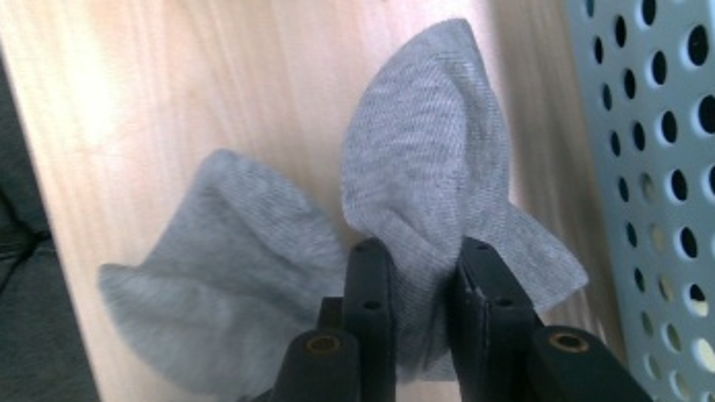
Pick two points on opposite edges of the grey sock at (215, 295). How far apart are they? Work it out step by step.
Physical size ≈ 6.2 cm
Edge pixels: (151, 362), (309, 200)
Apparent size = √((309 − 151)² + (362 − 200)²) = 226 px
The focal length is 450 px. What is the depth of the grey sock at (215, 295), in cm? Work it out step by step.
Depth = focal length × physical size ÷ apparent size = 450 × 6.2 ÷ 226 = 12.3 cm
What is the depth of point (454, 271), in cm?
9.5
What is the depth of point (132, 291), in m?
0.141
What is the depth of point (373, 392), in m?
0.079
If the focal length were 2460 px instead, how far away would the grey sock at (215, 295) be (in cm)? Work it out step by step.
Depth = focal length × physical size ÷ apparent size = 2460 × 6.2 ÷ 226 = 67.5 cm
